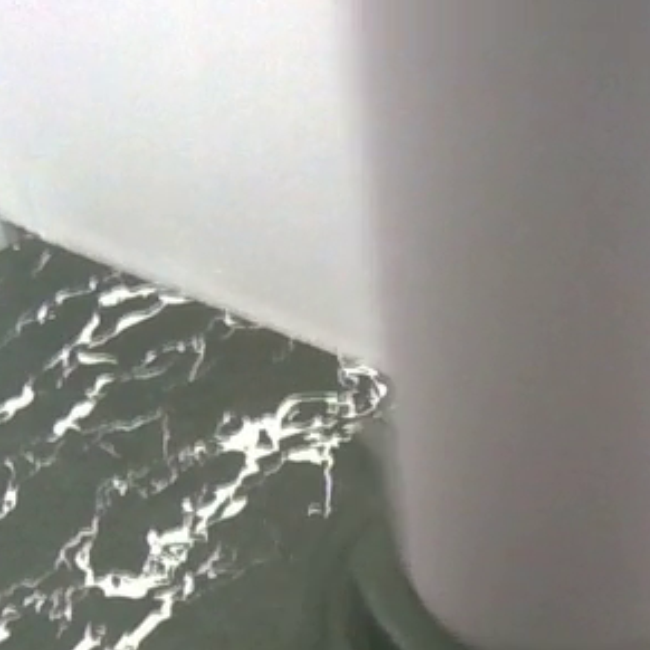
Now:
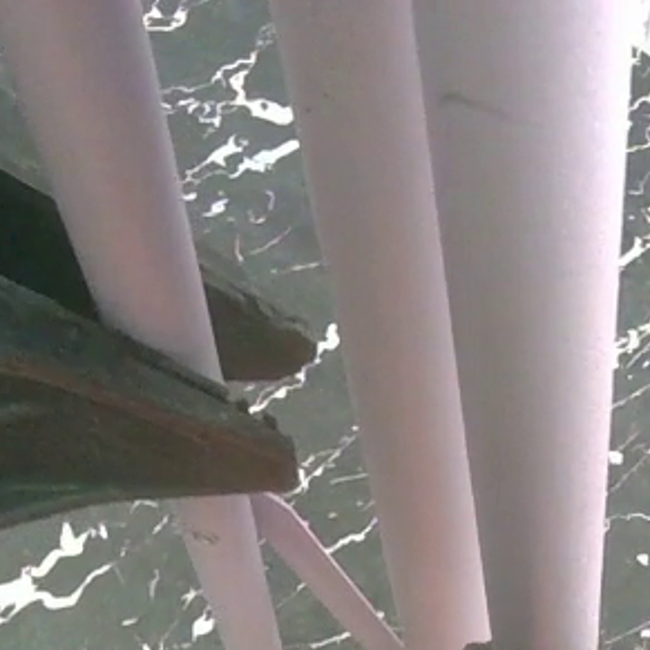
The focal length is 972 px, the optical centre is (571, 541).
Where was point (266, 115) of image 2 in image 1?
[120, 592]
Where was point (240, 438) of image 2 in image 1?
moved
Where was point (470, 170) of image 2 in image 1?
moved
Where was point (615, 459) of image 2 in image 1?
out of view
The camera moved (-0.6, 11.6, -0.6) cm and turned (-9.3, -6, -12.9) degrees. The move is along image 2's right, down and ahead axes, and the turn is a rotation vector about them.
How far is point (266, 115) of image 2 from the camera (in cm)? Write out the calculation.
In image 1: (120, 592)
Lens distortion: small
With the camera's turn undone = (120, 592) rotated by (9.3, 6, 12.9) degrees = (250, 348)
Disparity in y = 348 − 115 = 233 px
Pixels from centre = 348 − 541 = -193 px
Depth = (focal length × move down − pixels from centre × move ahead) ÷ disparity = (972 × 11.6 − (-193) × (-0.6)) ÷ 233 = (11275.2 − 115.8) ÷ 233 = 11159.4 ÷ 233 = 47.9 cm
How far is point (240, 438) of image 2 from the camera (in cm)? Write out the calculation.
In image 1: it moved, so can't triangulate
Estimated depth ≈ 13.2 cm
